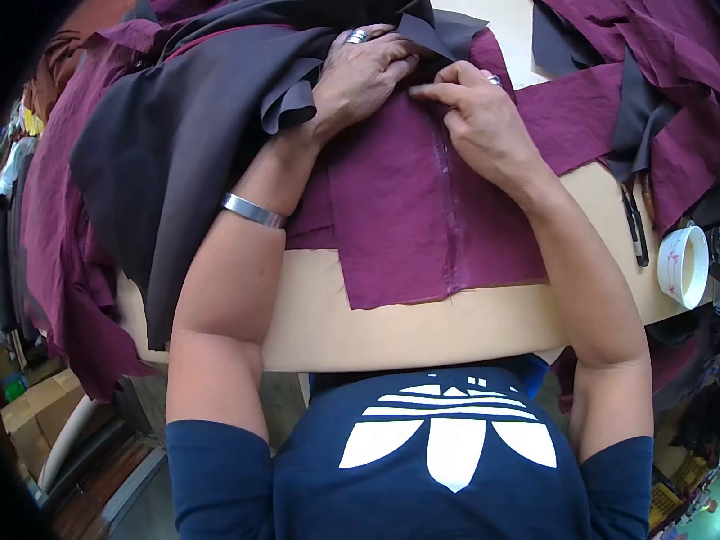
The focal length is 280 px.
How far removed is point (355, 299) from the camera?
0.762 ft

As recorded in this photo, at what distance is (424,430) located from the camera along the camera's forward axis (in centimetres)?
17.0

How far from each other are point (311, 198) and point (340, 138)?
56mm

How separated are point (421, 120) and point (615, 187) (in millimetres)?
228

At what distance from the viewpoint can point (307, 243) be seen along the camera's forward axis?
230 millimetres

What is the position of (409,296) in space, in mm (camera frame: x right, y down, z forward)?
(41, 22, 227)

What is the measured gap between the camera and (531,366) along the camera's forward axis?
1.091ft

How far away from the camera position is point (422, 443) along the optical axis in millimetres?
165

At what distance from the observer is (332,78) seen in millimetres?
167

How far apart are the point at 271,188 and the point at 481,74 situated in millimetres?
179

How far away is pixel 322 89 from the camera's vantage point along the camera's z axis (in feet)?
0.55

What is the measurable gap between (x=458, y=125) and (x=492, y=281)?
5.21 inches

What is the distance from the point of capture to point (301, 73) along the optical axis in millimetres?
166

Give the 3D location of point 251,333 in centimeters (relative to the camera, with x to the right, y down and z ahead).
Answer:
(-9.1, 5.1, 21.1)

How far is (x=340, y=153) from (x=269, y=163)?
6.5cm

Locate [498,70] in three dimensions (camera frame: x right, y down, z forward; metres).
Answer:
(0.114, -0.182, 0.175)

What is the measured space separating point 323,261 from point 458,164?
0.14 m

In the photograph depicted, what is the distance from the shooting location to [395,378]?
0.23 meters
